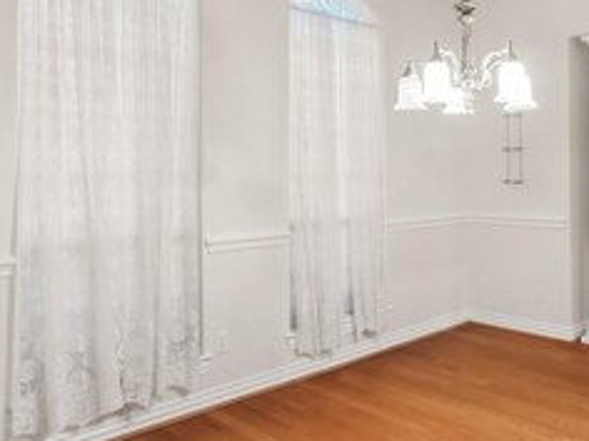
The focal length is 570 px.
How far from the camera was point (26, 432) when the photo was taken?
3157 mm

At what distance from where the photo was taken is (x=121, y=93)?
3.30 meters

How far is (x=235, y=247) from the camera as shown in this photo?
374 cm

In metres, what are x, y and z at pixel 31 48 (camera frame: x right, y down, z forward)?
(-1.18, -0.85, 3.07)

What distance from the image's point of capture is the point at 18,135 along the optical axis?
3.07 metres

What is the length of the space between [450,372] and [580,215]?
177 cm

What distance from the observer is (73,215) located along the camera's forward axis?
10.5 feet

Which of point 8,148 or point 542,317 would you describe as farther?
point 542,317

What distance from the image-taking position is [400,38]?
4473 millimetres

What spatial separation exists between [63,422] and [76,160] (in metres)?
1.27

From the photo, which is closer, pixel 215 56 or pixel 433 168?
pixel 215 56

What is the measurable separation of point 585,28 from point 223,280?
3.25 meters

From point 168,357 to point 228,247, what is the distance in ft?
2.23

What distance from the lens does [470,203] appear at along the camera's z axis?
5.02 metres

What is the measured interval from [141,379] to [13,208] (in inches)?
42.8

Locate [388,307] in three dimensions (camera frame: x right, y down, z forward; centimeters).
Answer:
(80, 67, 453)

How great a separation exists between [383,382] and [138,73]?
2411mm

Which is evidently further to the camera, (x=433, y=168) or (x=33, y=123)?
(x=433, y=168)

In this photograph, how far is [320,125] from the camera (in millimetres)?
4073

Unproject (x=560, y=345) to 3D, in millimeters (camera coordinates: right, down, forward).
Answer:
(2136, 989, 4274)

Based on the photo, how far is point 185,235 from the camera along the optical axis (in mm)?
3544
